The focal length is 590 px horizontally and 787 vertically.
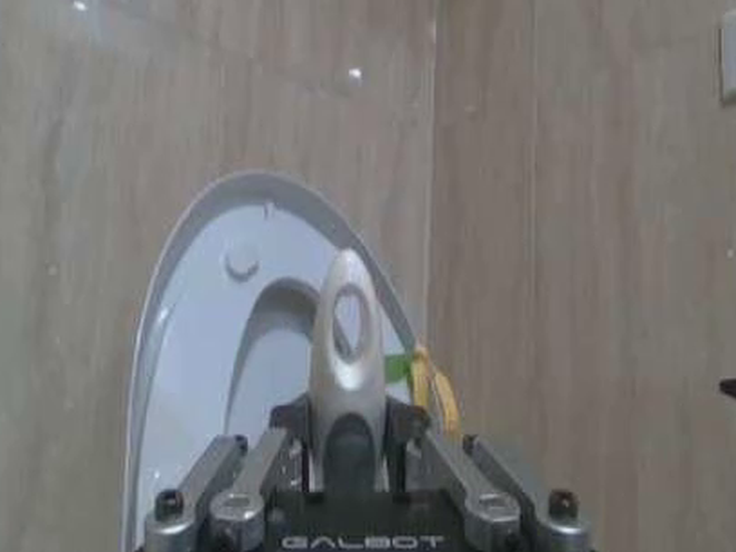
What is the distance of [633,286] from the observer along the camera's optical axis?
0.916 m

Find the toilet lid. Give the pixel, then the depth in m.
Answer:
(216, 341), 0.585 m

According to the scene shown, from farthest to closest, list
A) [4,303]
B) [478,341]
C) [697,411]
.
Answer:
1. [478,341]
2. [697,411]
3. [4,303]

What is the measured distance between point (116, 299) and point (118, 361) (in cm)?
6.5

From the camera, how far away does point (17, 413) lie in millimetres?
718

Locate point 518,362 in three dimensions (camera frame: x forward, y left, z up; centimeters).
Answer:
(106.8, -26.1, -11.4)

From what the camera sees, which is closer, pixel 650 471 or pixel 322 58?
pixel 650 471

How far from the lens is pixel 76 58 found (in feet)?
2.625

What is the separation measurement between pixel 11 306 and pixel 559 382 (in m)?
0.827

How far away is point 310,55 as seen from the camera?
1076 millimetres

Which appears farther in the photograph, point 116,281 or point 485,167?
point 485,167

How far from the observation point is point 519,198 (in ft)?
3.623

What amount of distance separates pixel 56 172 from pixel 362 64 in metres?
0.604

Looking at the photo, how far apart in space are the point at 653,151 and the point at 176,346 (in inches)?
28.91

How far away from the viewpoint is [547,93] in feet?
3.528

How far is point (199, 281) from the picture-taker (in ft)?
1.964

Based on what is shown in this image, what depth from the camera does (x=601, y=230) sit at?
967 mm

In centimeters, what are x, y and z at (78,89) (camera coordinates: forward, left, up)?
(79.9, 41.5, 19.9)
